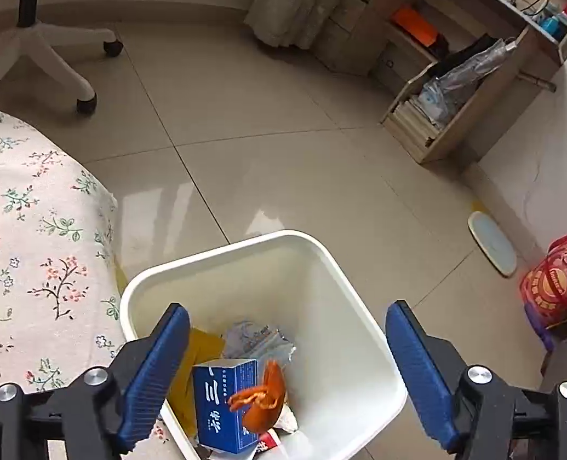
How far from the scale @ x=492, y=241 is the point at x=482, y=307? Report lengths in centimeters. Answer in JSON.
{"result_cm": 35.0}
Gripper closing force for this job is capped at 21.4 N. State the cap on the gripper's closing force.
The gripper's closing force is capped at 21.4 N.
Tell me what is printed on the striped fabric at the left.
It's floral, not striped.
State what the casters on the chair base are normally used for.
Rolling the chair around.
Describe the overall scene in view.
A gripper with two blue-padded fingers is above a white bin holding a blue box, crumpled clear plastic, something yellow and an orange-brown object. Floral-patterned fabric is on the left, and the floor is covered in shiny beige tiles. A chair base with casters, a wooden shelf unit and a red patterned item are around the edges.
